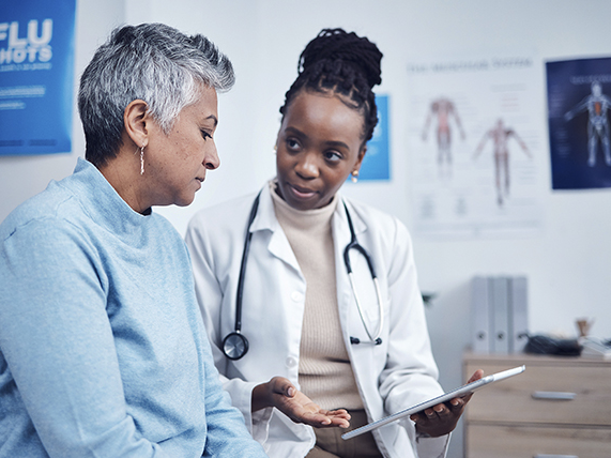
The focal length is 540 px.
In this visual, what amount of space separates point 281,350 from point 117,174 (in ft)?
1.86

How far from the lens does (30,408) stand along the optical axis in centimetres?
70

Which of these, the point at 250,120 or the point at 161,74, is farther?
the point at 250,120

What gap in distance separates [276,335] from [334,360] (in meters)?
0.17

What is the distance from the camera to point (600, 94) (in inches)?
99.2

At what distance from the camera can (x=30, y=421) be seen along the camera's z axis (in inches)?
29.7

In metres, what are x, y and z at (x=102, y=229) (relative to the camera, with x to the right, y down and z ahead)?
(-0.31, 0.00, 0.83)

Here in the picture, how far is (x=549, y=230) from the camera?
99.9 inches

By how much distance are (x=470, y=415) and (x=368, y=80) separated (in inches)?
56.7

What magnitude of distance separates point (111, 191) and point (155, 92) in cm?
18

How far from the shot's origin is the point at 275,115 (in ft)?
9.09

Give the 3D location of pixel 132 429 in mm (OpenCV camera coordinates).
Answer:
(-249, 288, 772)

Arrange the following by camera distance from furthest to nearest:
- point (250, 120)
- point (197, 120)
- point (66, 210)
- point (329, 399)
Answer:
point (250, 120)
point (329, 399)
point (197, 120)
point (66, 210)

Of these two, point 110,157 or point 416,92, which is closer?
point 110,157

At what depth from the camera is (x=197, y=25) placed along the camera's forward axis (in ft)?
5.99

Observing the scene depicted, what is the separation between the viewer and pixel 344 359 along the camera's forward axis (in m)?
1.30

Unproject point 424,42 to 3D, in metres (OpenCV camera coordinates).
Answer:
(0.58, -0.92, 2.66)

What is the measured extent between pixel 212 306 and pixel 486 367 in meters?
1.36

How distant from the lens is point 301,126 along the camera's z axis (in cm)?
128

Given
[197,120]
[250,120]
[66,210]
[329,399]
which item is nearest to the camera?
[66,210]

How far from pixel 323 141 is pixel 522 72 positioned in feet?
5.64

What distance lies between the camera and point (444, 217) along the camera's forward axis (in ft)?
8.60

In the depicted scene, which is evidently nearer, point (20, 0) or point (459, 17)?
point (20, 0)
